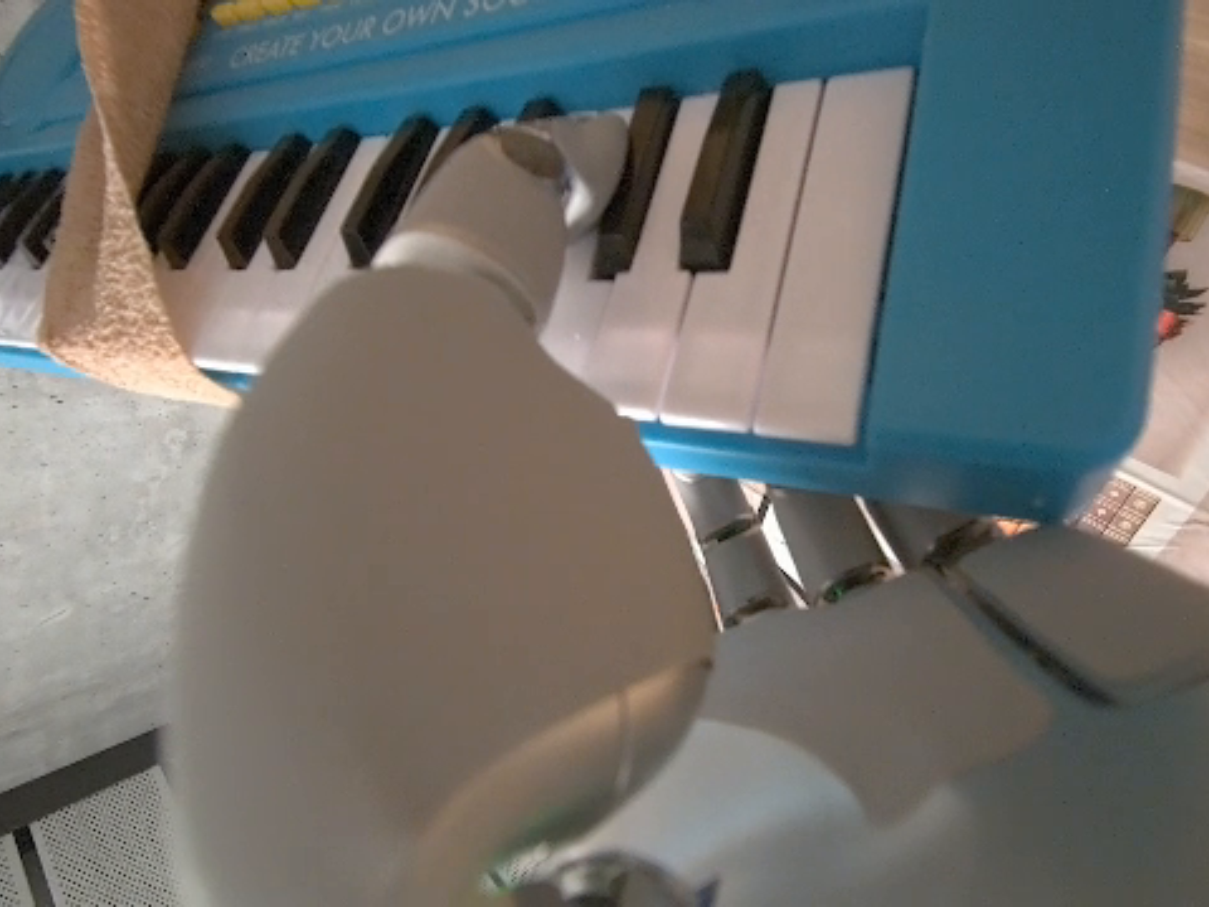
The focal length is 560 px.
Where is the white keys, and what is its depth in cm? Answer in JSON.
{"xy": [726, 323], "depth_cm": 8.7}
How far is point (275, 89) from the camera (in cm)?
13.5
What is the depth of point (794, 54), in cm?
9.4
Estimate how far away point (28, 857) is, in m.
0.937
